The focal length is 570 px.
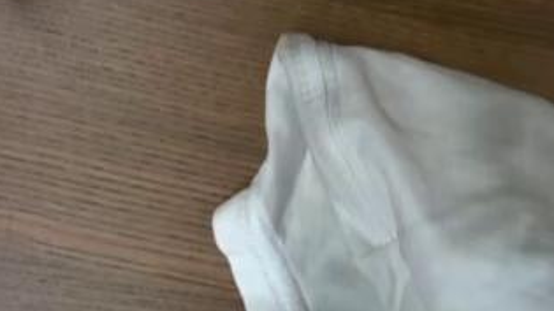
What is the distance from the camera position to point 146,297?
0.197 meters

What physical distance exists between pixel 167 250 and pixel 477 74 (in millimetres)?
115

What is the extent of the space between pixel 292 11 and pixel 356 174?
5.2 centimetres

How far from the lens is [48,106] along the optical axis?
183 millimetres

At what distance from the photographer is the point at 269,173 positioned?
0.175 meters

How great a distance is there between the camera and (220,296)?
19.6cm

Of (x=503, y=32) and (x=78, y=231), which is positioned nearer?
(x=503, y=32)

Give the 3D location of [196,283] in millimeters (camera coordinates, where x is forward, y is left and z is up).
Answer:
(195, 27, -44)

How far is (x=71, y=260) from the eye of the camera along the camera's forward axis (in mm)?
194

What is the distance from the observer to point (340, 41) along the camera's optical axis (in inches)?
6.87

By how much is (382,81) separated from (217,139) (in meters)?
0.054

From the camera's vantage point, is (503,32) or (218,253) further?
(218,253)

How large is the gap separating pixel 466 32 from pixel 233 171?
0.084 metres

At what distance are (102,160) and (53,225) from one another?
2.8cm

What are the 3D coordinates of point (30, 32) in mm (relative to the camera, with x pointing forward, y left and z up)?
(178, 71, 35)

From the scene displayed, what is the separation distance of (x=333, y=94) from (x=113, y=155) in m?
0.072

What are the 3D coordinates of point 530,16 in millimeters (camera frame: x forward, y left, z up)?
(170, -77, 42)

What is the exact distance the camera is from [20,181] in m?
0.189

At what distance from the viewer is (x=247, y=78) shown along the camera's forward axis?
178mm

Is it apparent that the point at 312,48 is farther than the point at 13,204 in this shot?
No

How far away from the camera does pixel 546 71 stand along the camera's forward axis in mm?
174
